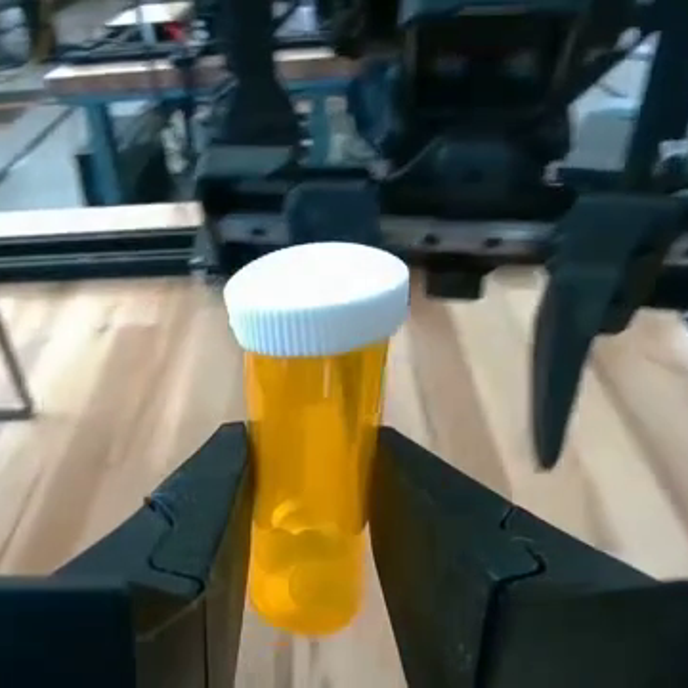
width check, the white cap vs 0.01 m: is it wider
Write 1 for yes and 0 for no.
1
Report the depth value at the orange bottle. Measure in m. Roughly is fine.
roughly 0.09 m
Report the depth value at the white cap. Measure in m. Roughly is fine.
roughly 0.08 m
